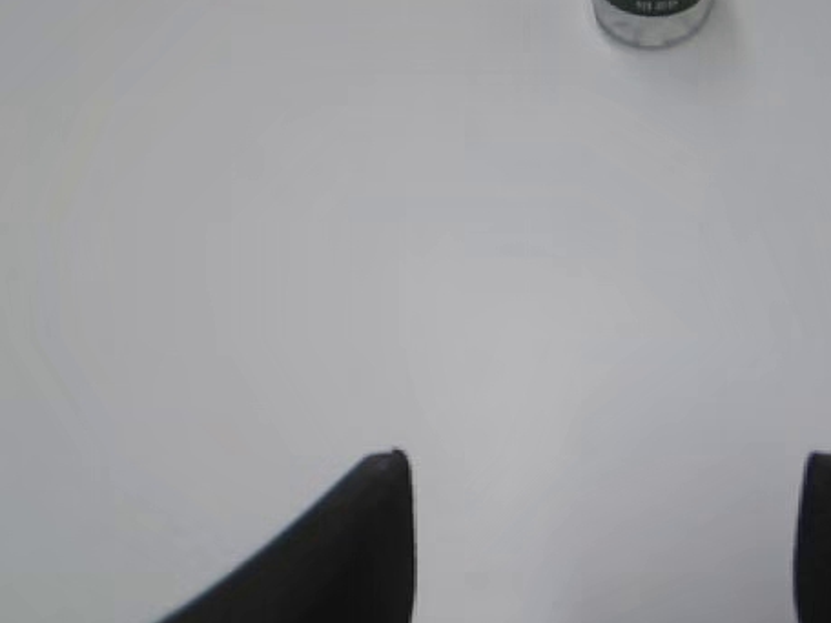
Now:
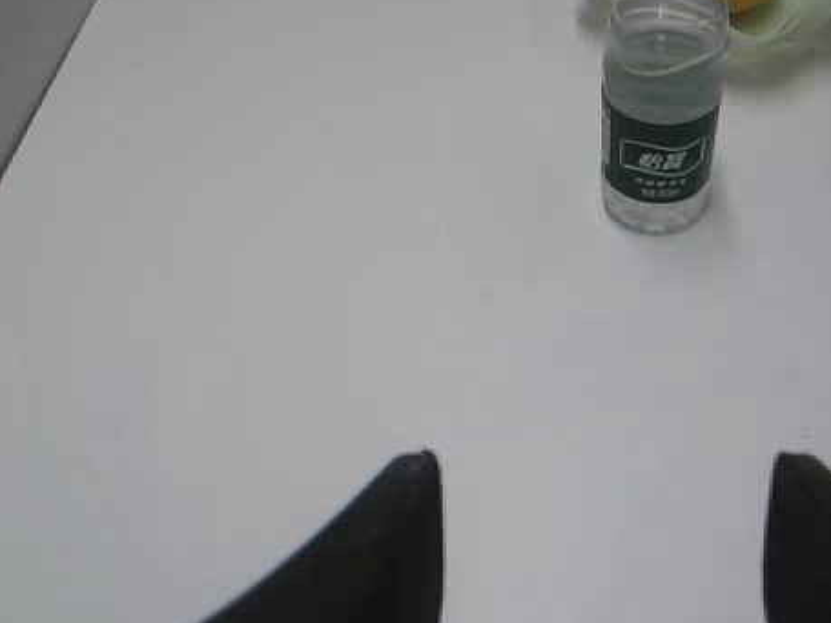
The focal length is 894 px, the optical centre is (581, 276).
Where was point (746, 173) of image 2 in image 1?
out of view
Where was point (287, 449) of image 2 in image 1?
[276, 309]
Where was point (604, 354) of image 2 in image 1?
[600, 193]
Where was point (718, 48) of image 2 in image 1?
out of view
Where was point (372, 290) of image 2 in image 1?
[346, 127]
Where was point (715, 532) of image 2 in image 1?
[718, 381]
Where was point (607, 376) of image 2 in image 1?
[604, 217]
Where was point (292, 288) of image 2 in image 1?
[259, 128]
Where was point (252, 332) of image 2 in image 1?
[223, 181]
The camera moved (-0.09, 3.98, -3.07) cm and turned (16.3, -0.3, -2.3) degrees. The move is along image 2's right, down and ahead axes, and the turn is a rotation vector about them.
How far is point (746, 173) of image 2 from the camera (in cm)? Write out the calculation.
Same point in image 1: out of view, so can't triangulate
Depth ≈ 51.0 cm
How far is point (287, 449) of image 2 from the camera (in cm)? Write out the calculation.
Same point in image 1: (276, 309)
Lens distortion: small
Without the rotation = (276, 309) rotated by (-16.3, 0.3, 2.3) degrees = (259, 560)
Disparity in y = 560 − 449 = 111 px
Pixels from centre = 560 − 276 = 284 px
Depth = (focal length × move down − pixels from centre × move ahead) ÷ disparity = (894 × 3.98 − 284 × (-3.07)) ÷ 111 = (3558.12 − (-871.88)) ÷ 111 = 4430 ÷ 111 = 39.9 cm
